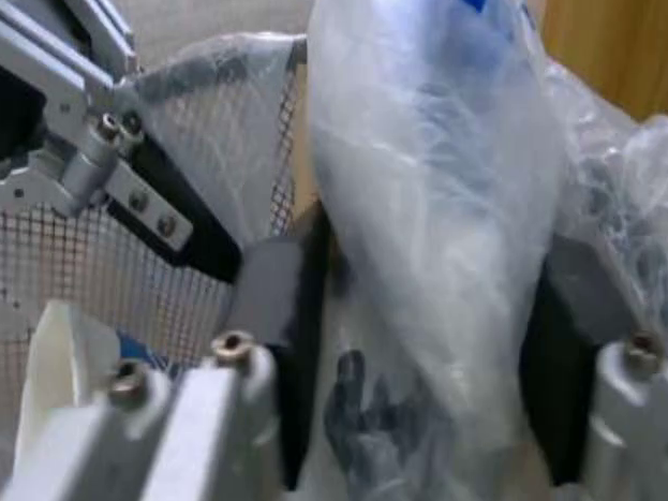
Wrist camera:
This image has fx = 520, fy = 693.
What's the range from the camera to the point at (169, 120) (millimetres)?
Approximately 152 millimetres.
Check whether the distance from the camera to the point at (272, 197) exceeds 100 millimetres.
Yes.
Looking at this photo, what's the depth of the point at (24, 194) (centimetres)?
Approximately 14.0 centimetres.
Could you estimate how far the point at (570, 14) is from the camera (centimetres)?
Approximately 57.7 centimetres.
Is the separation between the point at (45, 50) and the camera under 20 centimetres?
Yes.
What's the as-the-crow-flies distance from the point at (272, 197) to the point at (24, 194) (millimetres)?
Approximately 64 millimetres.
